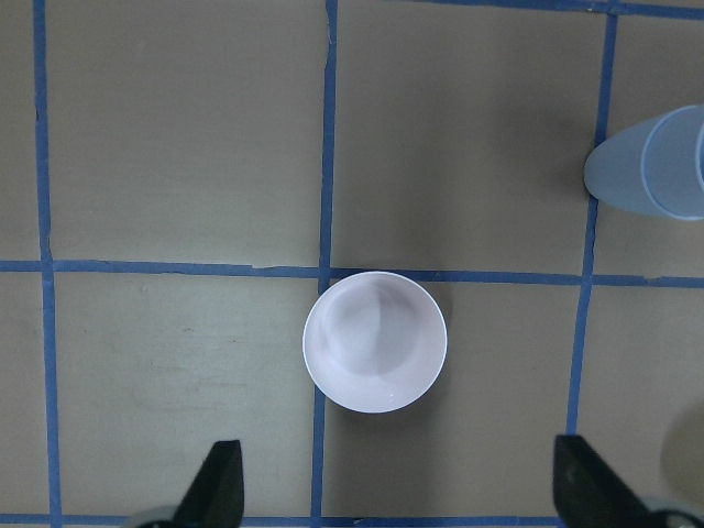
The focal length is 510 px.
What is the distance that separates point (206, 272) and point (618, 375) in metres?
0.40

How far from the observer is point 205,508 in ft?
0.37

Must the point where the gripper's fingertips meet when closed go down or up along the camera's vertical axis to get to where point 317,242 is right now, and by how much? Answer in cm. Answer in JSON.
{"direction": "up", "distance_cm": 7.8}

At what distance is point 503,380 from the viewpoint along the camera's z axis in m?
0.48

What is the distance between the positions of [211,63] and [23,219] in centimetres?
21.0

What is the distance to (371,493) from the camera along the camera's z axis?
48.5 centimetres

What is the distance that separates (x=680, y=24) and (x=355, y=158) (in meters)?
0.31

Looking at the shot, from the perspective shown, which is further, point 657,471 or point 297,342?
point 657,471

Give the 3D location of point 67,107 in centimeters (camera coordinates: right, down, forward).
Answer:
(-24.1, -13.4, 42.8)

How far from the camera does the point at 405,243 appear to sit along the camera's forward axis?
457mm

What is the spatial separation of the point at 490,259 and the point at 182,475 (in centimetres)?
34.7

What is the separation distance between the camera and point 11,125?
0.43 m

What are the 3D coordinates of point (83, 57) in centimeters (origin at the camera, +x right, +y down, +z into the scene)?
(-22.6, -17.4, 42.3)

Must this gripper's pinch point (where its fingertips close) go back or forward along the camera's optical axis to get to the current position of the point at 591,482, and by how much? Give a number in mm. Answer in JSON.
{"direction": "back", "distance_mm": 39}

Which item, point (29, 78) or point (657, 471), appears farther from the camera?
point (657, 471)

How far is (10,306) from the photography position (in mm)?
446

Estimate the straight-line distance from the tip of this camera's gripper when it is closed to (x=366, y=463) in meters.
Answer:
0.35

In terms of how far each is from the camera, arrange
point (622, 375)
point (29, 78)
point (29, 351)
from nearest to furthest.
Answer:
point (29, 78)
point (29, 351)
point (622, 375)

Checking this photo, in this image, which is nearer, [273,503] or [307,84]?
[307,84]

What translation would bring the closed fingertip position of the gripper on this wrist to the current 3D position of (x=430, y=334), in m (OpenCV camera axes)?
(0.053, 0.002, 0.279)

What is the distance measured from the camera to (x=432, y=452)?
0.48 m

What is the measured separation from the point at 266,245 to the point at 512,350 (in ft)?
0.80

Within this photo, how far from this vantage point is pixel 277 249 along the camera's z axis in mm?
452

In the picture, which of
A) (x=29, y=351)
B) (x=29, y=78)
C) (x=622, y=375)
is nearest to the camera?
(x=29, y=78)

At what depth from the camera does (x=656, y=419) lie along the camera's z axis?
1.611 ft

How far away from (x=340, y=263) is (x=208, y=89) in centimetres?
18.6

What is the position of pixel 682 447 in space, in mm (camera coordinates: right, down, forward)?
(320, 177, 496)
